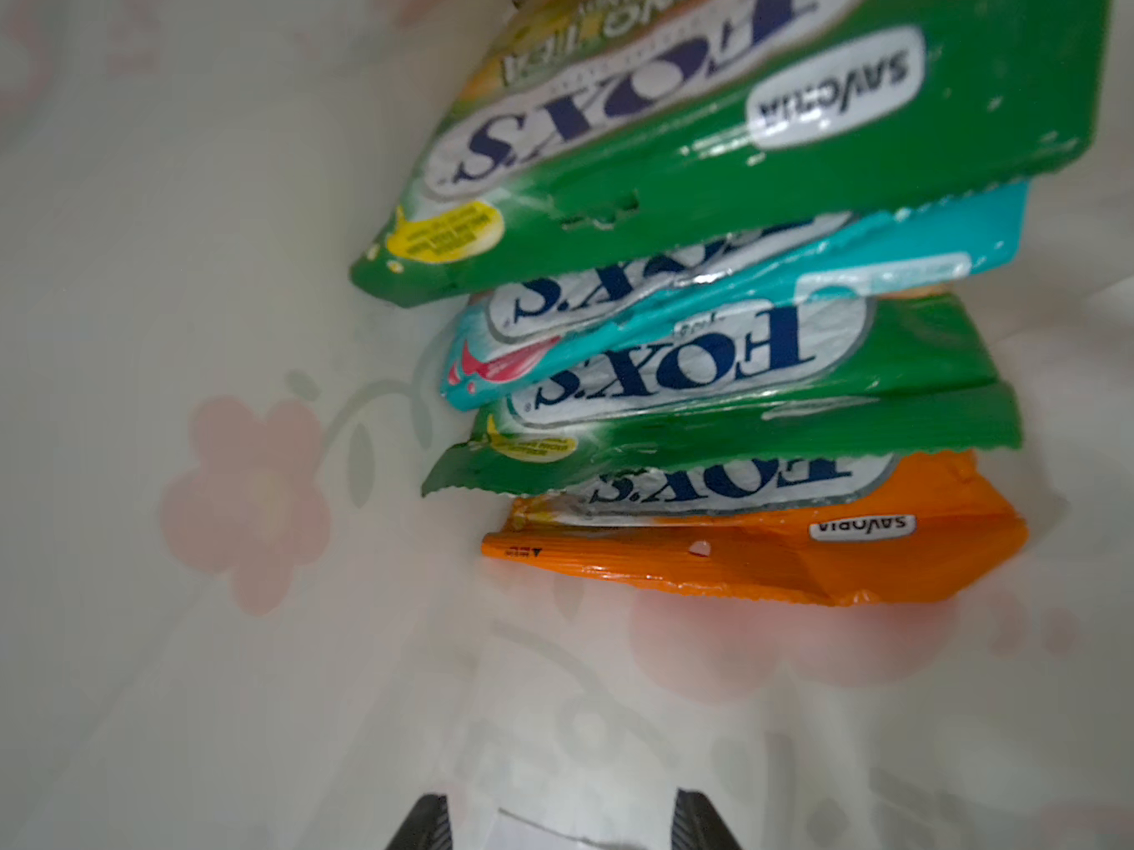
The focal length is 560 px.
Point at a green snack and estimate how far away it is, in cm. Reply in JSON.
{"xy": [679, 104], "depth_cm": 10.0}
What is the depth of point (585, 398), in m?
0.16
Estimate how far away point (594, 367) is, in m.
0.16
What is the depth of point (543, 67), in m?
0.13
